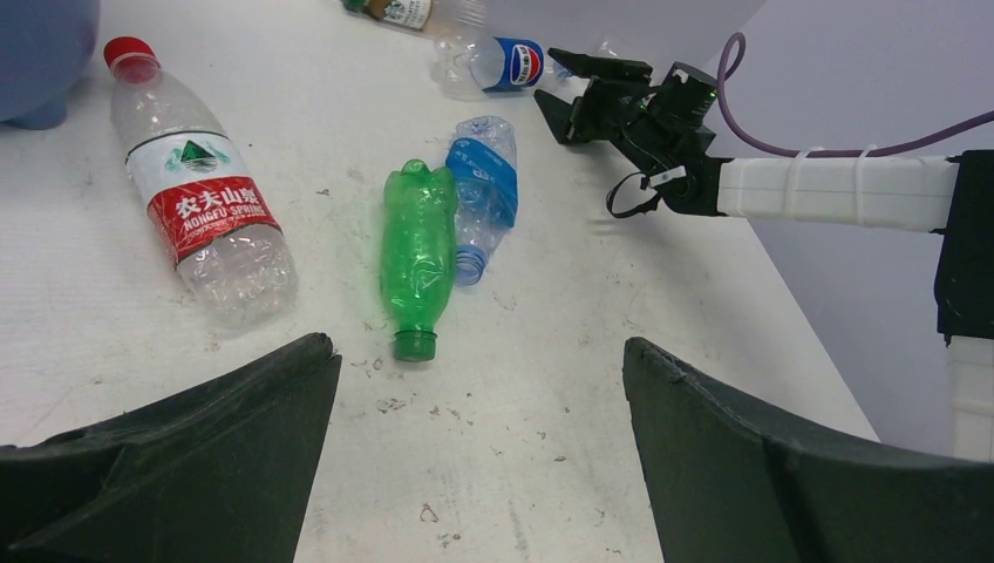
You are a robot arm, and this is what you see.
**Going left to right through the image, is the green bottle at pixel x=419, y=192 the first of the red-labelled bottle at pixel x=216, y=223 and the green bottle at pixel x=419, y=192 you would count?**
No

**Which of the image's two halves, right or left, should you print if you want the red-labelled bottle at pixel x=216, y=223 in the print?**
Left

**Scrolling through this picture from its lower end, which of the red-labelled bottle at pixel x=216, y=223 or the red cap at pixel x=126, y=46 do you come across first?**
The red-labelled bottle

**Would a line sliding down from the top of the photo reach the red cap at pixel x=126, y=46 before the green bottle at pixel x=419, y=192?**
Yes

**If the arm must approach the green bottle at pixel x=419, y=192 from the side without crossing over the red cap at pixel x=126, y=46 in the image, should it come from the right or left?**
Right

